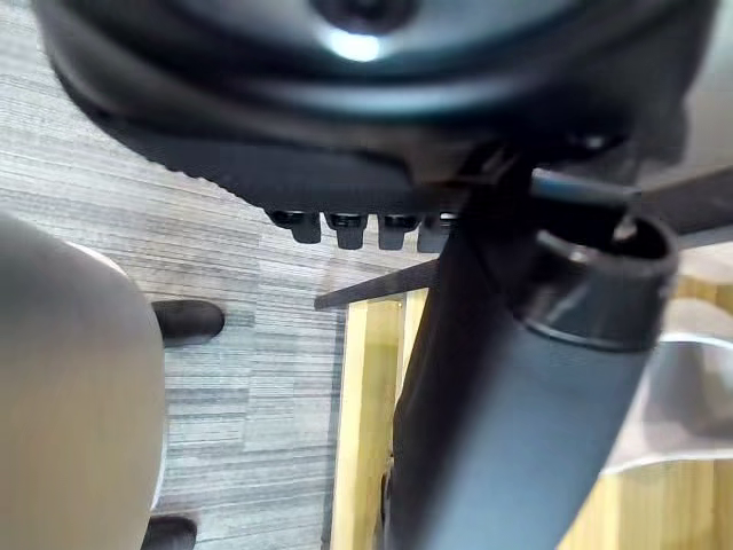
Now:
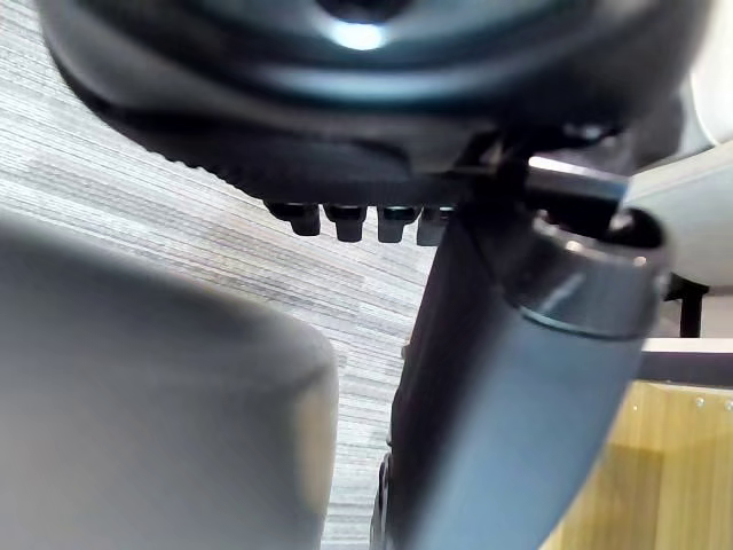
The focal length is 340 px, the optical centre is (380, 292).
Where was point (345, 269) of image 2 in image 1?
[237, 229]
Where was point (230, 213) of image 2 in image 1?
[98, 191]
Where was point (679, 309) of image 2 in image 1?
hidden
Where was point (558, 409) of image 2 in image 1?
moved
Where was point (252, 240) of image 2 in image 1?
[127, 214]
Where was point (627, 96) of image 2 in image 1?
on the gripper
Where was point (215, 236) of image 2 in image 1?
[87, 216]
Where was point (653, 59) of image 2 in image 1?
on the gripper
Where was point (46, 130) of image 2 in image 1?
out of view
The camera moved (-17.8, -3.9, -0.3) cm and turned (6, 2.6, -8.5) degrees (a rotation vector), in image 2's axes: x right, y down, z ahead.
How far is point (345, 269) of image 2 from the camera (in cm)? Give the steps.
In image 1: (237, 229)
Lens distortion: small
Without the rotation = (237, 229) rotated by (-6, -2.6, 8.5) degrees = (230, 243)
Disparity in x = 230 - 345 = -115 px
Pixels from centre = 230 - 380 = -150 px
Depth = (focal length * move right - pixels from centre * move ahead) / disparity = (340 * (-17.8) - (-150) * (-0.3)) / (-115) = (-6052 - 45) / (-115) = -6097 / (-115) = 53.0 cm
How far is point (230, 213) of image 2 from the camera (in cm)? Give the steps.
In image 1: (98, 191)
Lens distortion: small
Without the rotation = (98, 191) rotated by (-6, -2.6, 8.5) degrees = (96, 184)
Disparity in x = 96 - 230 = -134 px
Pixels from centre = 96 - 380 = -284 px
Depth = (focal length * move right - pixels from centre * move ahead) / disparity = (340 * (-17.8) - (-284) * (-0.3)) / (-134) = (-6052 - 85.2) / (-134) = -6137.2 / (-134) = 45.8 cm
